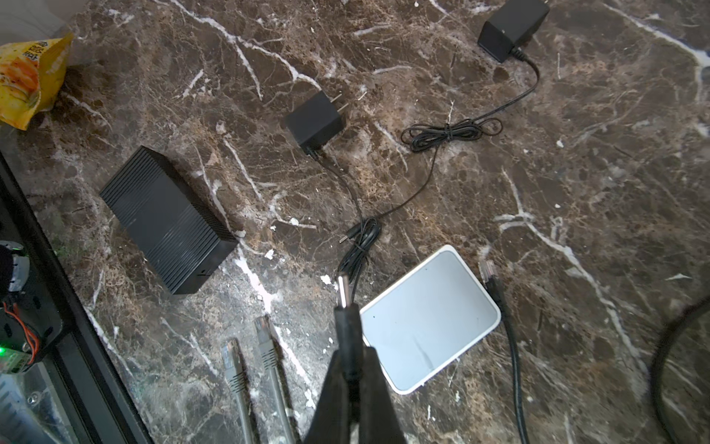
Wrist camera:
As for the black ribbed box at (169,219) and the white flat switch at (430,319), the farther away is the black ribbed box.
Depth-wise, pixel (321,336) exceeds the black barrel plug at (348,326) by 157 millimetres.
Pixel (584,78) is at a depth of 242 millimetres.
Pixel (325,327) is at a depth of 233 millimetres.
